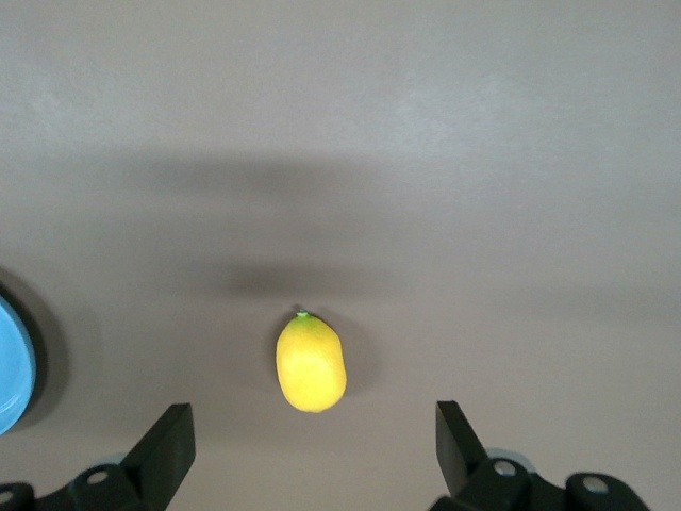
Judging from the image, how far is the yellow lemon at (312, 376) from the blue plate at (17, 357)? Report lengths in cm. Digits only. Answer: 29.3
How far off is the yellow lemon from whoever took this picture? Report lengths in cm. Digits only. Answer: 33.7
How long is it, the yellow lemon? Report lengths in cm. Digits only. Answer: 8.5
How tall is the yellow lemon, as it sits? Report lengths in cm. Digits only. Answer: 5.9
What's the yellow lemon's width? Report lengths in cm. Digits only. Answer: 5.3
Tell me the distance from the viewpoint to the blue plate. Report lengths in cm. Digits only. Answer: 39.3
